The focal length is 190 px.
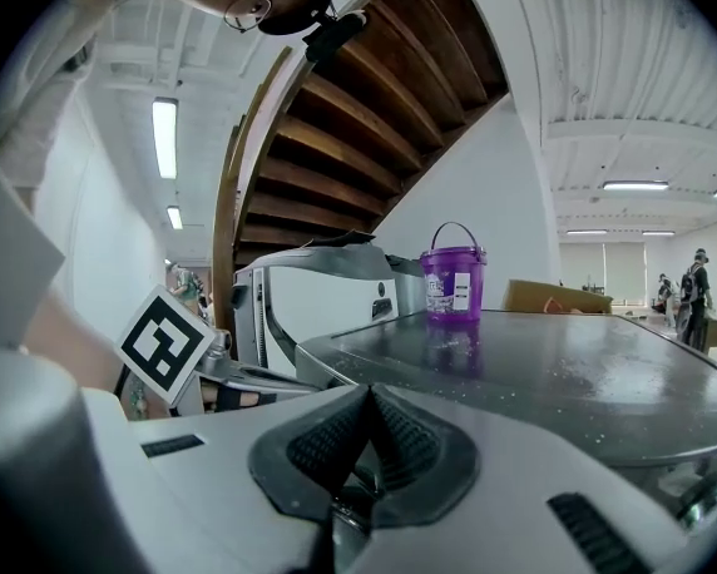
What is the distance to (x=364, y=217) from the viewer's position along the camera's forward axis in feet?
6.255

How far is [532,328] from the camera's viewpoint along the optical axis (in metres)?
0.263

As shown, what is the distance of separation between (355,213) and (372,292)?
141.1 cm

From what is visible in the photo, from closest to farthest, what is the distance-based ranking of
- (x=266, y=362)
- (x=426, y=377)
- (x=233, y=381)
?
1. (x=233, y=381)
2. (x=426, y=377)
3. (x=266, y=362)

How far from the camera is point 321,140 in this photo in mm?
1037

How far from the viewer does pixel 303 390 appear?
0.170 meters

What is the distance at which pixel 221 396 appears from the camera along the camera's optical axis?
0.126 metres

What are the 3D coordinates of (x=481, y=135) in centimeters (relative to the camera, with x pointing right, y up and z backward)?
(97.3, 125.1, -111.3)

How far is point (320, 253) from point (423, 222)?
4.222ft

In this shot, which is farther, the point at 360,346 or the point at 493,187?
the point at 493,187

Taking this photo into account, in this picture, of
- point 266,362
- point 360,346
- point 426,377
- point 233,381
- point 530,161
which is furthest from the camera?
point 530,161

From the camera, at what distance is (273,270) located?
592 mm

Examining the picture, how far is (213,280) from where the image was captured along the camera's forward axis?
123.1 cm

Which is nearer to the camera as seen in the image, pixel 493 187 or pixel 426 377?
pixel 426 377

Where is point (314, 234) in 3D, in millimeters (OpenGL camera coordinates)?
(-433, 502, -1786)

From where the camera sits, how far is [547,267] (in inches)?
37.39

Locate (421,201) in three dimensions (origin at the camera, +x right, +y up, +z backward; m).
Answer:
(0.553, 0.772, -1.547)

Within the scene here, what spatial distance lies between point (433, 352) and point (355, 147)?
4.903 feet

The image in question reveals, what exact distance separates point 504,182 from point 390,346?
158.5 centimetres

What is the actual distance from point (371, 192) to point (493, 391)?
1.799m

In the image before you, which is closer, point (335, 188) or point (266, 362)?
point (266, 362)

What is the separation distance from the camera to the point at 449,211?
1393 mm

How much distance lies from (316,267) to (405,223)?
136.6 centimetres
